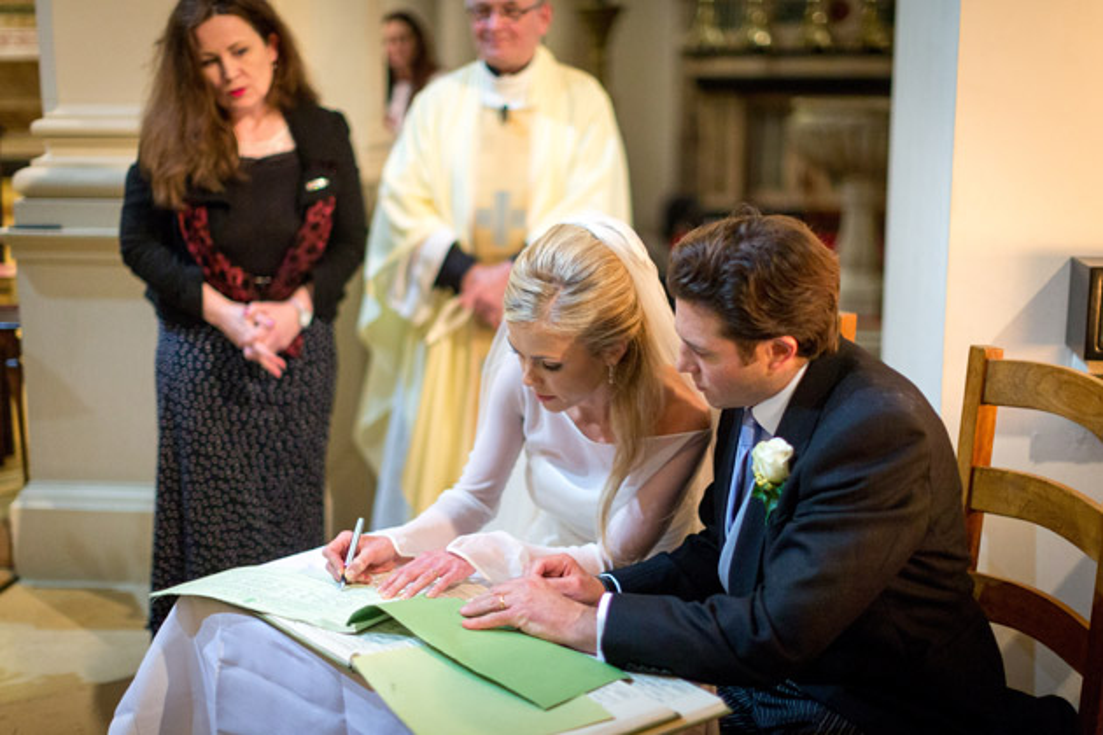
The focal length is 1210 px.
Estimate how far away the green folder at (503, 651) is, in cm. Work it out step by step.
Endpoints: (348, 621), (625, 677)
Actual size: about 37.2 cm
Size in pixels = sqrt((625 - 348)^2 + (677 - 621)^2) = 283 px
Distance = focal length * actual size / size in pixels = 1210 * 37.2 / 283 = 159.1 cm
